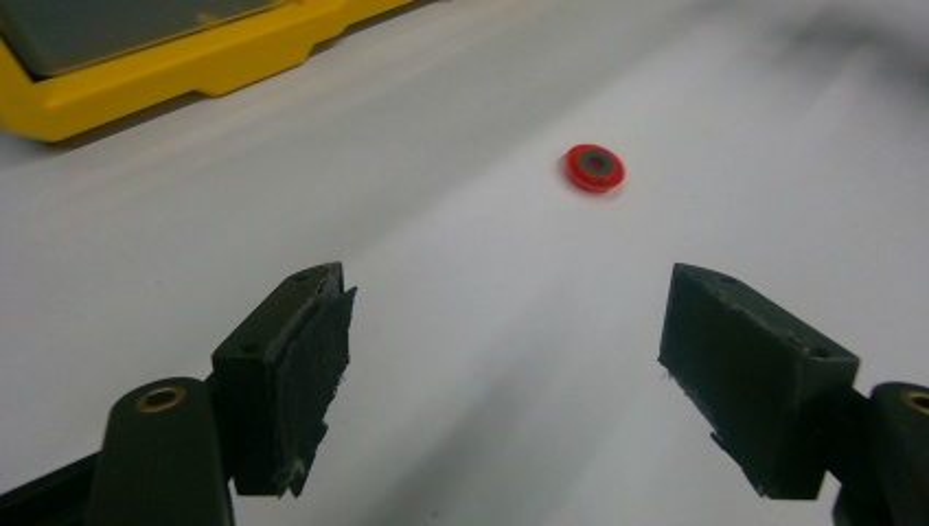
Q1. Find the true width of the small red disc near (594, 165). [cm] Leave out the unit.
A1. 2.7

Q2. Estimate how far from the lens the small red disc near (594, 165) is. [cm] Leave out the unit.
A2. 22.9

